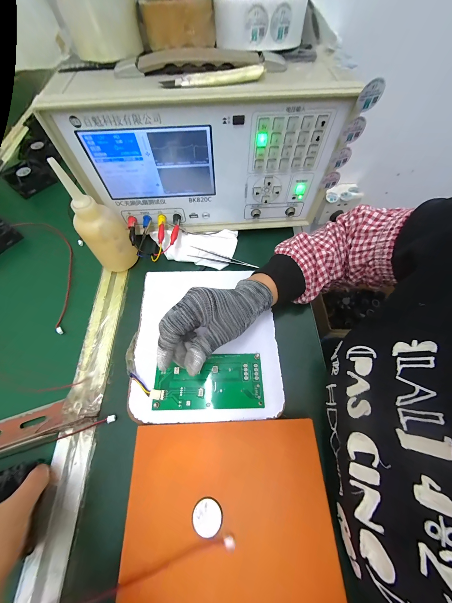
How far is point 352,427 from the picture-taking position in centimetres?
19.7

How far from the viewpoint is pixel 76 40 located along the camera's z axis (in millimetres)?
240

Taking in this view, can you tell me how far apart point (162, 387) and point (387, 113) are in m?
0.597

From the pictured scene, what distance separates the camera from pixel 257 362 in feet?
0.909

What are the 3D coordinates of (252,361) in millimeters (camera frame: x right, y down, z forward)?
(35, 79, 278)

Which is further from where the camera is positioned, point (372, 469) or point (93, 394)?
point (93, 394)

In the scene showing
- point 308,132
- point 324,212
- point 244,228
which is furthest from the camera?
point 324,212

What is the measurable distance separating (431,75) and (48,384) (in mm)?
818

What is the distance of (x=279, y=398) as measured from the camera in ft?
0.858

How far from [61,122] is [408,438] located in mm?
454

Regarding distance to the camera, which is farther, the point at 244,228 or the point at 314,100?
the point at 244,228

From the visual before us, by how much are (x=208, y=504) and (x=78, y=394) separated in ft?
0.651

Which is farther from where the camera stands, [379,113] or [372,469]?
[379,113]

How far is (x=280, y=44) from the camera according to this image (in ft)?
0.803

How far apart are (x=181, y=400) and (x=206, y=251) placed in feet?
0.763

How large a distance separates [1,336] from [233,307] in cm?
45.3

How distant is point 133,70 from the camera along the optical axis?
0.780 feet

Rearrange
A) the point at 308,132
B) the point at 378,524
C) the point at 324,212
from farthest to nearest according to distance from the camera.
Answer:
the point at 324,212 → the point at 308,132 → the point at 378,524

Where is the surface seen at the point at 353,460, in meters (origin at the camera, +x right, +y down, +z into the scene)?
(0.114, 0.142, 0.188)

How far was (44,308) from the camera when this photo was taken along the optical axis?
18.23 inches

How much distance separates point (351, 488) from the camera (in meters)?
0.181

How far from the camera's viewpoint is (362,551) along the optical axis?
16.5cm

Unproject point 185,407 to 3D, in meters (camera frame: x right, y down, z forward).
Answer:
(-0.048, 0.127, 0.252)
